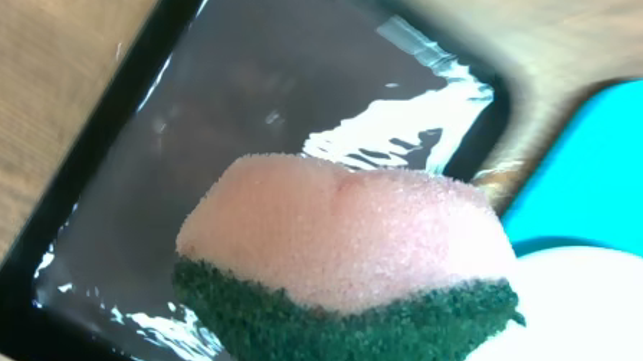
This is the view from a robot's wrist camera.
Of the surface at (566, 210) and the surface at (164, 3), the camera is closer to the surface at (164, 3).
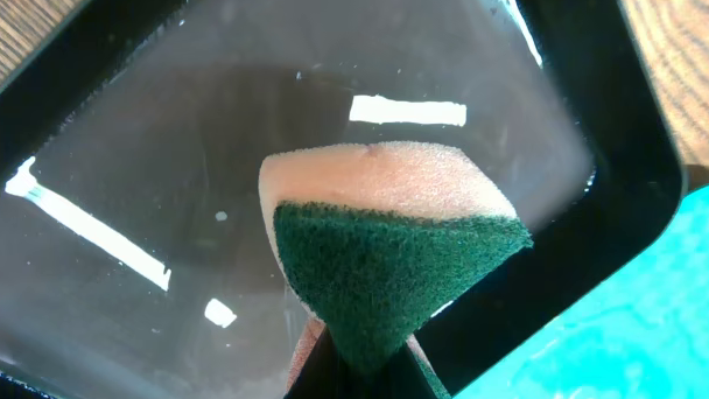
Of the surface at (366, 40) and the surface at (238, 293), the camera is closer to the surface at (366, 40).
